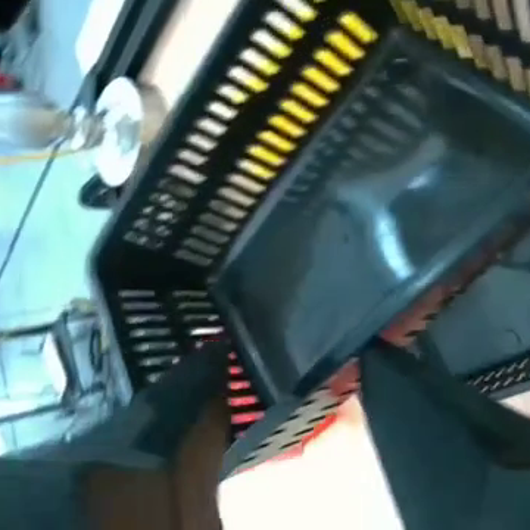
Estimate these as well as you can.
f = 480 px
Input: Seen from my wrist camera, is the black basket at (383, 133) above or below my line, and how far in cm? A rough figure will do. Answer in JSON. Positive means up.
Output: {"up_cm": 4}
Input: How far in front of the end effector tip, along its axis, is the black basket at (383, 133) in cm? A rough figure will do. Answer in JSON.
Output: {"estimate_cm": 9}
Input: In the photo, does the black basket at (383, 133) appear to the left of the hand? Answer in JSON.
Output: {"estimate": false}
